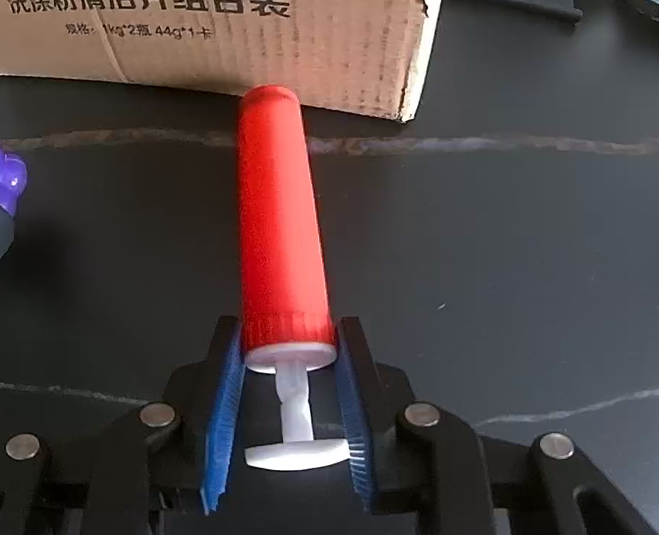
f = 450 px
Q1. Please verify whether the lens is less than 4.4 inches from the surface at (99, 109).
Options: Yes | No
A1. No

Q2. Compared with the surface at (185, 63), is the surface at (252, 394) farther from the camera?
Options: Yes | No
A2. No

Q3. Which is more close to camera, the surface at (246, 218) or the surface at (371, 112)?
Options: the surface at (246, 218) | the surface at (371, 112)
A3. the surface at (246, 218)

